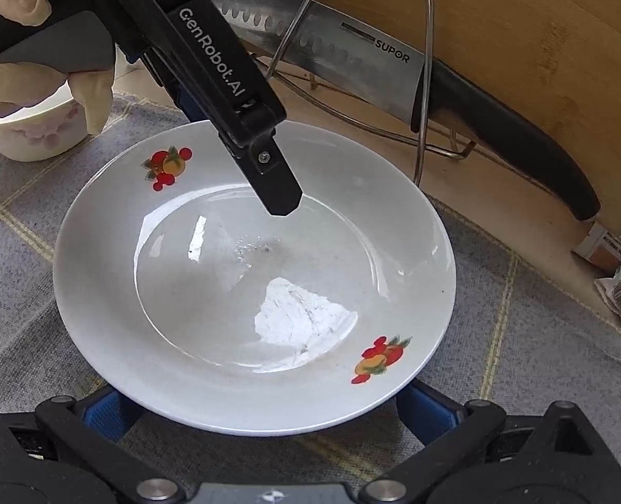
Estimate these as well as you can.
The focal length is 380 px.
(1) How much distance lies between the spot at pixel (164, 373) and the spot at pixel (416, 74), point to point in mm? A rough figure will do. Tell me briefly.
Solution: Looks like 202 mm.
(2) depth from camera for the spot at pixel (382, 204)
Answer in mm. A rough figure will do. Tell me briefly.
Solution: Maybe 187 mm.
(3) Which of these two is further from the camera: the spot at pixel (164, 373), the spot at pixel (138, 236)? Tell me briefly.
Solution: Probably the spot at pixel (138, 236).
(4) which of the spot at pixel (303, 307) and the spot at pixel (52, 425) does the camera see from farther away
Tell me briefly.
Solution: The spot at pixel (303, 307), I'd say.
